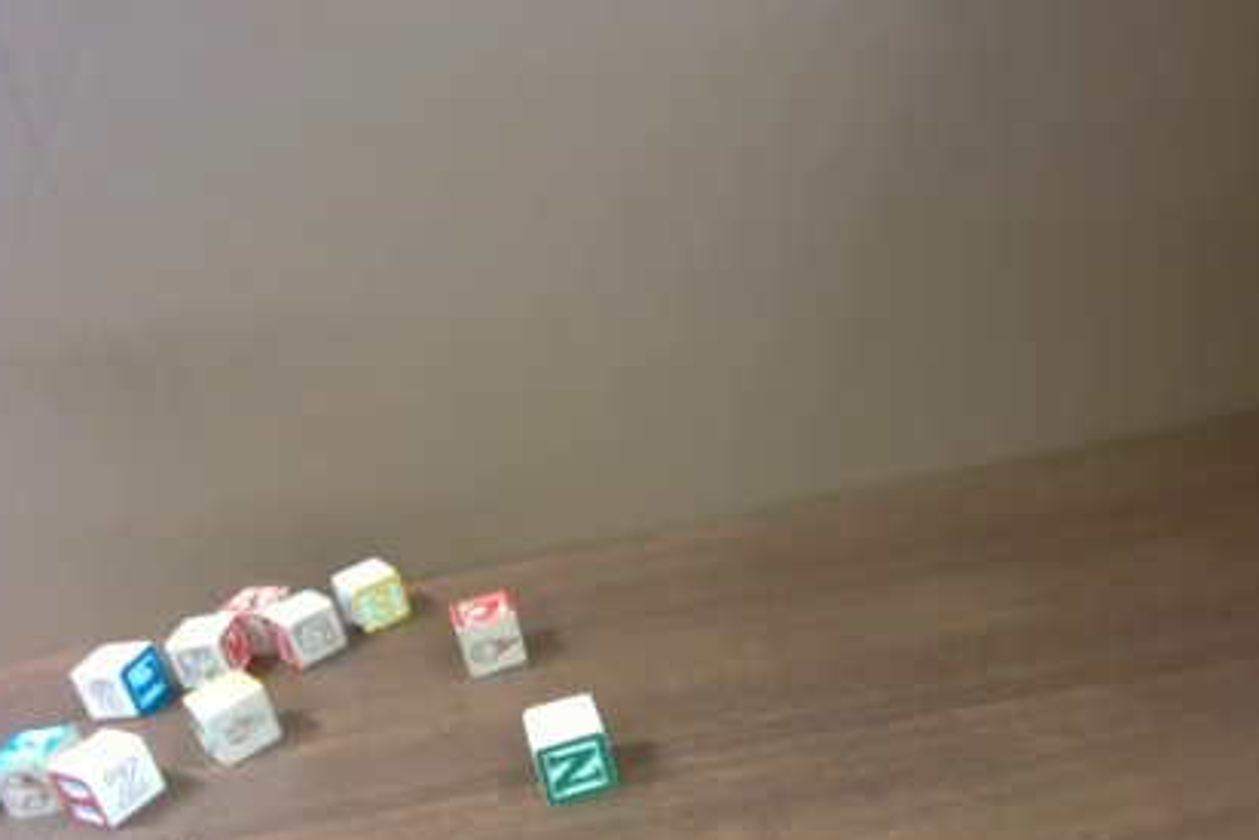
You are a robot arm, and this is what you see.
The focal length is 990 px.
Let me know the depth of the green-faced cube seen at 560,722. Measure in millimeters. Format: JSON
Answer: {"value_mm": 408}
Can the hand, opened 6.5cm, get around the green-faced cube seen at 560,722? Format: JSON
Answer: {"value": true}
